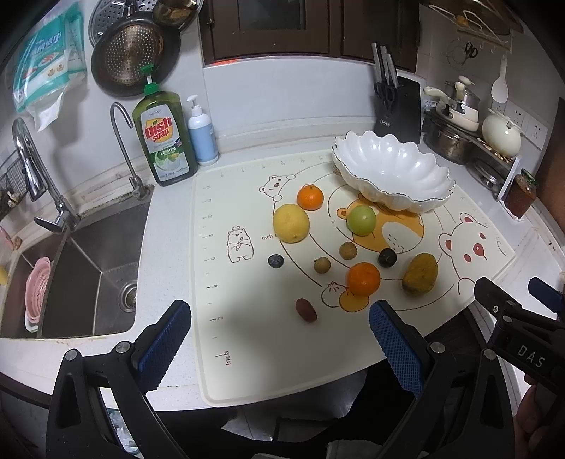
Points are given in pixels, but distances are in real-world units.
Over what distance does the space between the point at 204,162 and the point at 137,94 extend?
267mm

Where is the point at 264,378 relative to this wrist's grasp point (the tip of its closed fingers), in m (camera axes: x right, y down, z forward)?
(-0.017, 0.123, 0.080)

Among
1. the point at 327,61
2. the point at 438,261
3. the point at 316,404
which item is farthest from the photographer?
the point at 316,404

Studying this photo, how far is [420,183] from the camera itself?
42.7 centimetres

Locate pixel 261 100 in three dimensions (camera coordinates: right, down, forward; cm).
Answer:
(-4.8, -37.1, 48.9)

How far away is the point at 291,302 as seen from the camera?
0.900ft

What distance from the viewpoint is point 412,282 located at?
0.250 meters

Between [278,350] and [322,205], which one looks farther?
[322,205]

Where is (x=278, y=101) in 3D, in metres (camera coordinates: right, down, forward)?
(-0.003, -0.376, 0.504)

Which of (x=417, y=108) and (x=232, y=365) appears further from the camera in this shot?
(x=417, y=108)

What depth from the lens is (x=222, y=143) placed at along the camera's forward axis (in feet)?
1.762

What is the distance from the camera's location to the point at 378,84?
46.2 centimetres

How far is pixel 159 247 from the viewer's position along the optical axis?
34.3 centimetres

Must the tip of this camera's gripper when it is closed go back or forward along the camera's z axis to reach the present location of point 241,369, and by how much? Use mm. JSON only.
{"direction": "forward", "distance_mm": 88}

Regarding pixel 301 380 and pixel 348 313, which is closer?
pixel 301 380

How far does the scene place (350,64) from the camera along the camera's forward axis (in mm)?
450

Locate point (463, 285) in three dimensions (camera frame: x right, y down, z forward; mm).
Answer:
(311, 76, 263)

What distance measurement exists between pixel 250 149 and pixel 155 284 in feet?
1.406

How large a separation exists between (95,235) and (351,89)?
871 mm

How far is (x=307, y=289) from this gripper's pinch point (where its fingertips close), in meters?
0.163

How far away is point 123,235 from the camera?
1.617 feet

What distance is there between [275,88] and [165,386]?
25.87 inches

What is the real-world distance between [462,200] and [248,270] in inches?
21.55

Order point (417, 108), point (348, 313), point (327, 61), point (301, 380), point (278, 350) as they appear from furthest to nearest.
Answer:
point (417, 108)
point (327, 61)
point (348, 313)
point (278, 350)
point (301, 380)

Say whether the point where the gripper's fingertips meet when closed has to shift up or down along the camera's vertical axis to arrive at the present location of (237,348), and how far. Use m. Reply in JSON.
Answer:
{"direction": "down", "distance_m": 0.096}

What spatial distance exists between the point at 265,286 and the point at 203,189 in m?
0.274

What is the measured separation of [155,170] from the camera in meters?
0.426
